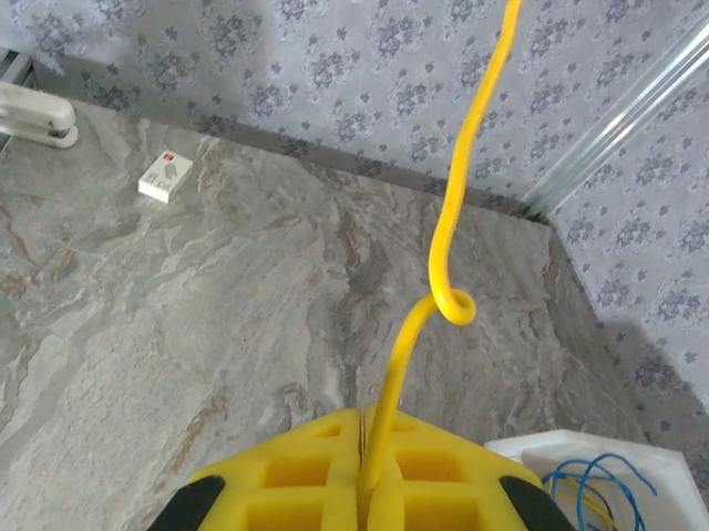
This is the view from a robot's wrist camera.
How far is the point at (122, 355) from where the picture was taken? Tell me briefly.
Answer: It's 329 mm away.
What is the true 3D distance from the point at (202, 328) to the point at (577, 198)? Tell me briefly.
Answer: 593 mm
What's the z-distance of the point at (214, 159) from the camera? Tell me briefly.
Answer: 490 mm or so.
